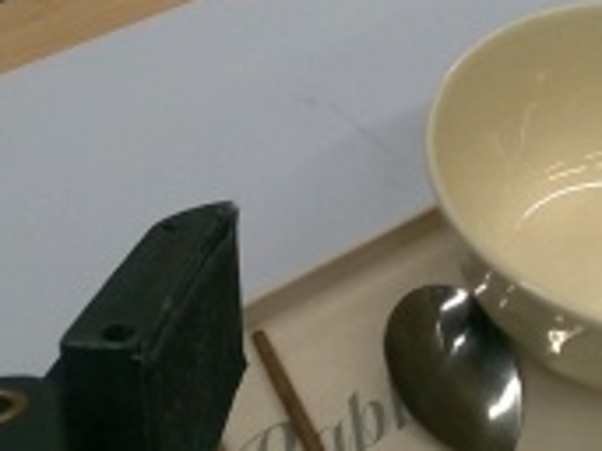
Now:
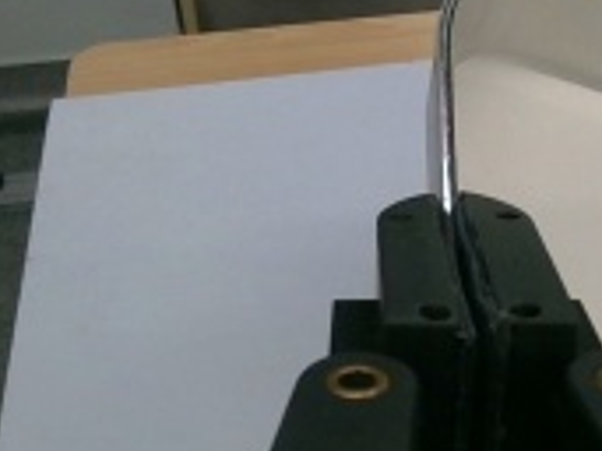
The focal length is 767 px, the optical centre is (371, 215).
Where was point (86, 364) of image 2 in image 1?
out of view
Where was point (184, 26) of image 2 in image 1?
out of view
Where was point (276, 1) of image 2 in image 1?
out of view
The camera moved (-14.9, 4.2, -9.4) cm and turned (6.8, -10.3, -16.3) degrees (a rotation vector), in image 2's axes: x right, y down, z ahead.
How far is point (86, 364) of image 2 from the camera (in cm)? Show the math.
In image 1: out of view, so can't triangulate
Depth by eye ≈ 28.7 cm
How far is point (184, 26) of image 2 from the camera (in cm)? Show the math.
In image 1: out of view, so can't triangulate
Depth by eye ≈ 146.5 cm
